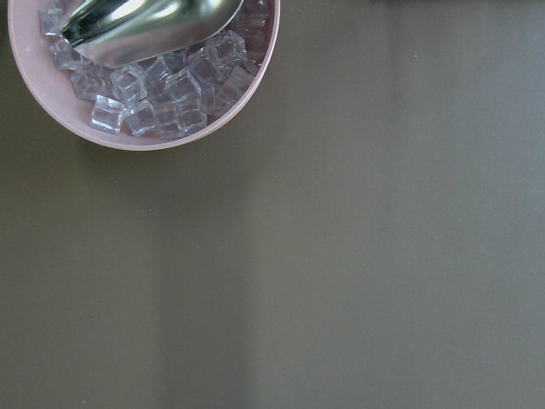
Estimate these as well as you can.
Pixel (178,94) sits 33cm from the camera.
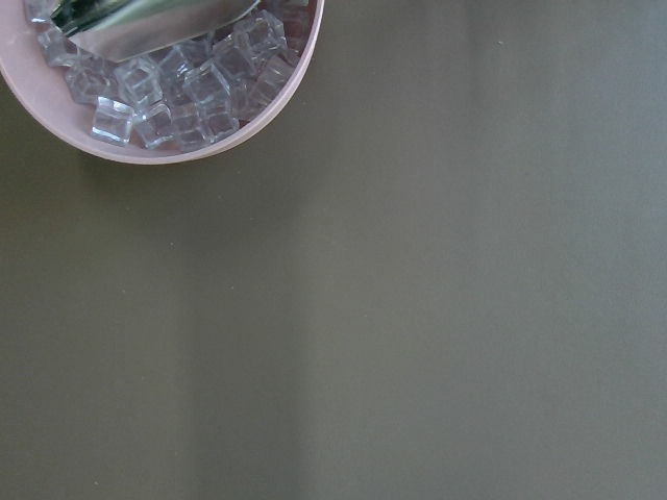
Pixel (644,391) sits 36cm from the camera.
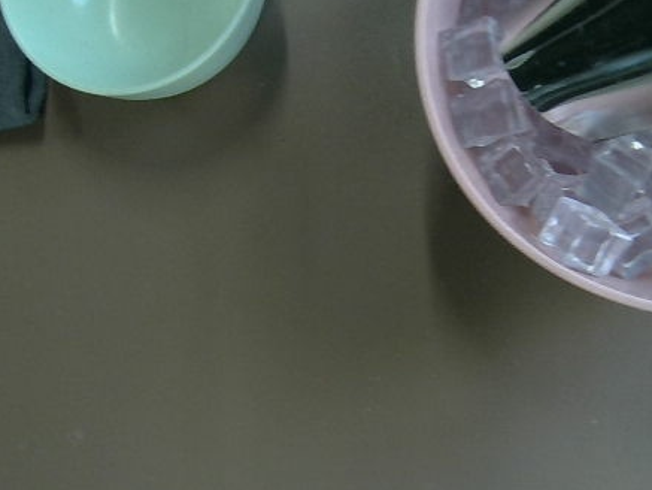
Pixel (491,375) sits 34cm from the camera.
